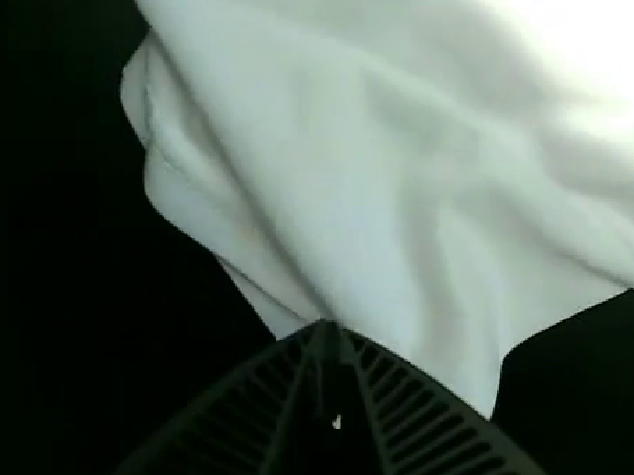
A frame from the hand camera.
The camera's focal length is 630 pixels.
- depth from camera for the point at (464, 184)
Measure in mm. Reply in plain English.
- The depth of the point at (464, 184) is 148 millimeters.
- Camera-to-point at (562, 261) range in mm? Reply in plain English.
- The depth of the point at (562, 261) is 158 millimeters.
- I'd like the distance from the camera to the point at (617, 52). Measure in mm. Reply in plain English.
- The point at (617, 52) appears at a camera distance of 141 millimeters.
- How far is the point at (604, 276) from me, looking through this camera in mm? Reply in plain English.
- The camera sees the point at (604, 276) at a depth of 159 millimeters.
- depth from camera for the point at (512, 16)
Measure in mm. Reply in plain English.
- The point at (512, 16) is at a depth of 139 millimeters.
